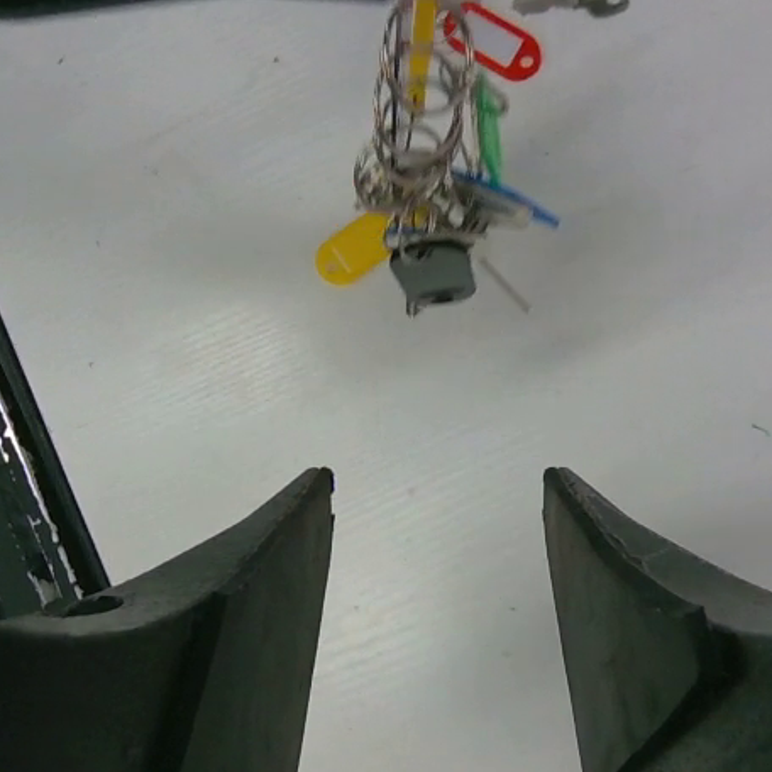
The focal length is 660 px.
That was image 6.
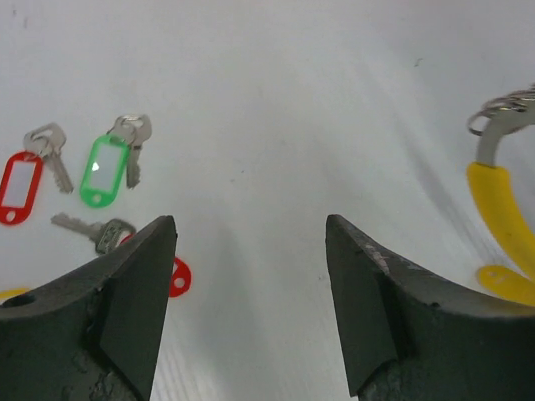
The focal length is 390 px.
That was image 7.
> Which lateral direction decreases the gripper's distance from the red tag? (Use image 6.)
right
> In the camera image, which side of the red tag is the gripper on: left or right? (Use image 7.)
right
